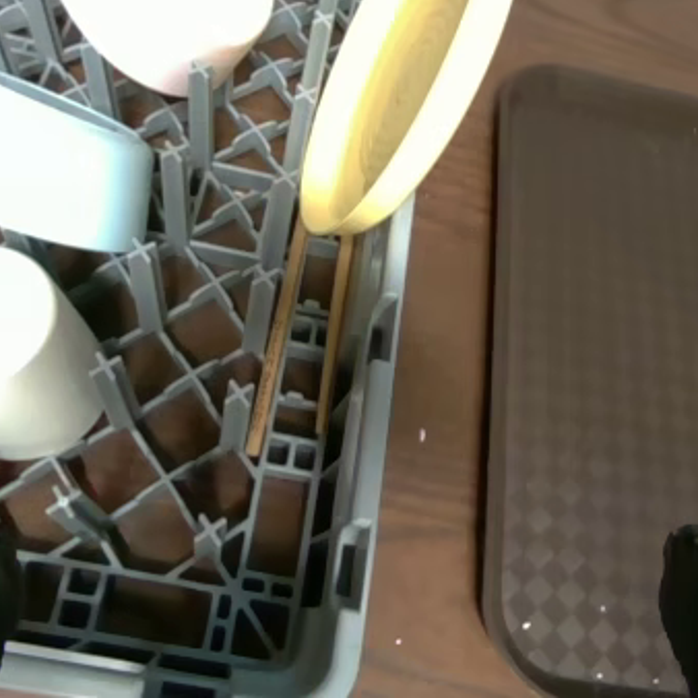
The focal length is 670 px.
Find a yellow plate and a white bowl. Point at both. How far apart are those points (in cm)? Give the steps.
Yellow plate: pixel (432, 17), depth ≈ 33.5 cm
White bowl: pixel (170, 13), depth ≈ 31.0 cm
Difference across the image ≈ 12.6 cm
Depth difference = 33.5 - 31.0 = 2.5 cm
Distance = sqrt(difference across the image^2 + depth difference^2) = sqrt(12.6^2 + 2.5^2) = 12.8 cm
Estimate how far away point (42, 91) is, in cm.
29.2
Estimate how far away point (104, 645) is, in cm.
29.1
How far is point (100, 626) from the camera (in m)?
0.298
